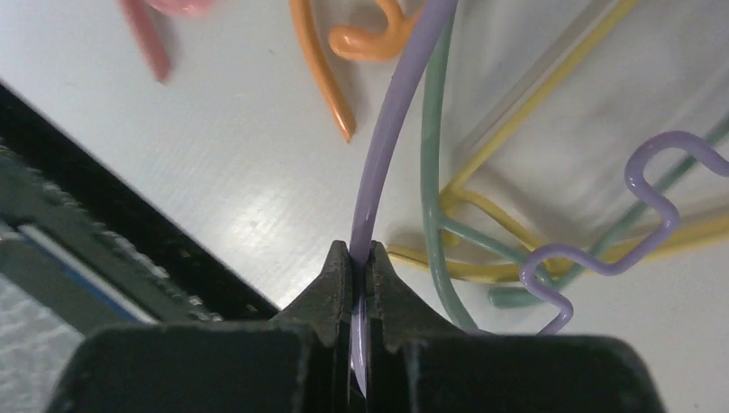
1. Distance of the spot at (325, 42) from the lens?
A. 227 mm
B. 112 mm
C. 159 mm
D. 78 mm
C
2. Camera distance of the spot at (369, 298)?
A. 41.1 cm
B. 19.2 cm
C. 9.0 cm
C
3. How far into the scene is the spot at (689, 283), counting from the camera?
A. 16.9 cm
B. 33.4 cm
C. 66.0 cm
A
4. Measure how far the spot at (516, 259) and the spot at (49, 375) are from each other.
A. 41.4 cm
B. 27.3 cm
A
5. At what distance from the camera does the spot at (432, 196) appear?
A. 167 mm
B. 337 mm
A
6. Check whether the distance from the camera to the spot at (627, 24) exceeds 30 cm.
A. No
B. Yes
A
